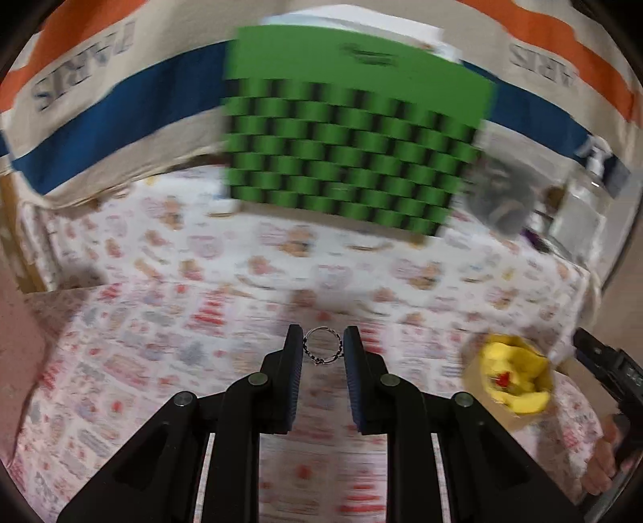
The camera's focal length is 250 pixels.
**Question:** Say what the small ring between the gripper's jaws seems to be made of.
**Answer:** It seems to be made of silvery metal.

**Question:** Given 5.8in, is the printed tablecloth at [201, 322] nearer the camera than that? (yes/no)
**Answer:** No.

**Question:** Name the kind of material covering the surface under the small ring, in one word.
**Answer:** Fabric

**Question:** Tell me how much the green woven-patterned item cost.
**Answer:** I can't tell its price from the photo.

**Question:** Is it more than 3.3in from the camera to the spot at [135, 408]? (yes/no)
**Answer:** Yes.

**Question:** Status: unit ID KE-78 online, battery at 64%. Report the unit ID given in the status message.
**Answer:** The unit ID is KE-78.

